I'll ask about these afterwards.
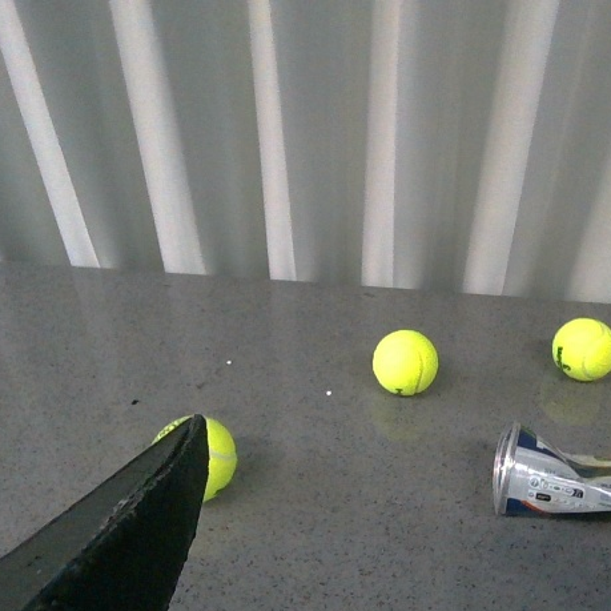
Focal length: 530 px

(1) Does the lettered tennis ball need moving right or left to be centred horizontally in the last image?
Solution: Left
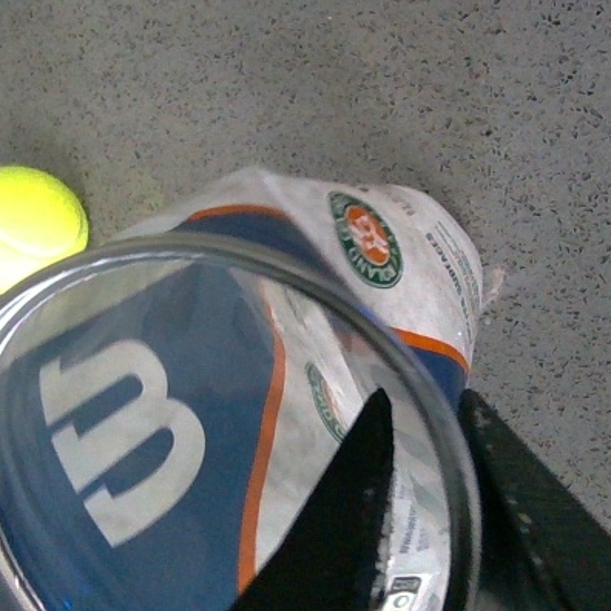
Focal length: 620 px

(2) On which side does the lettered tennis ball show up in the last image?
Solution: Left
